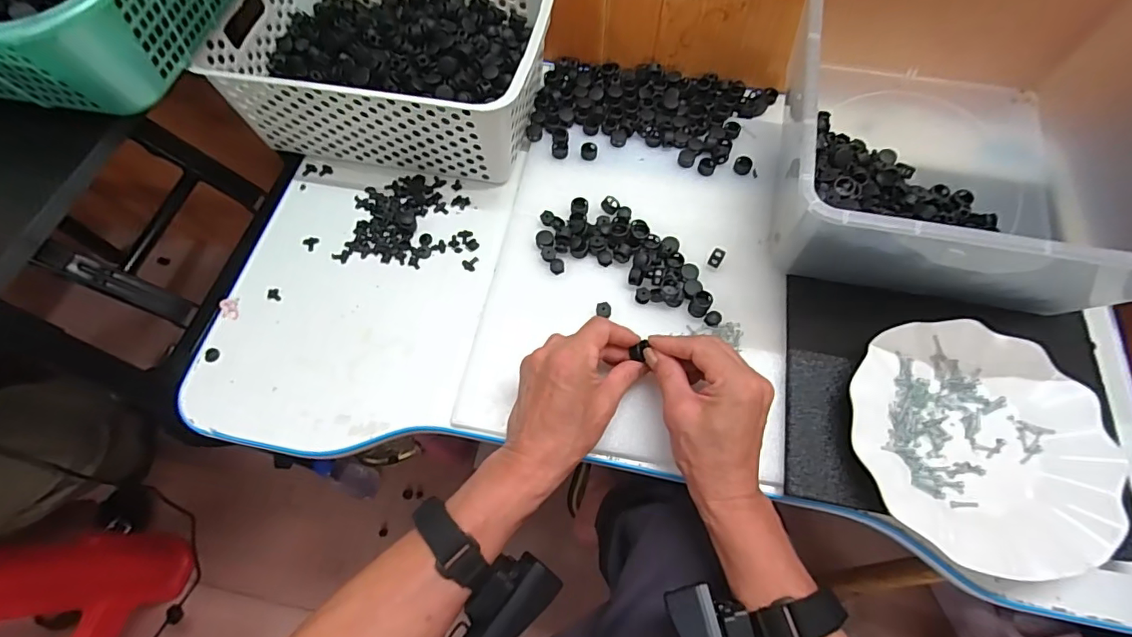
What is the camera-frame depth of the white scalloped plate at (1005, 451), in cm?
39.3
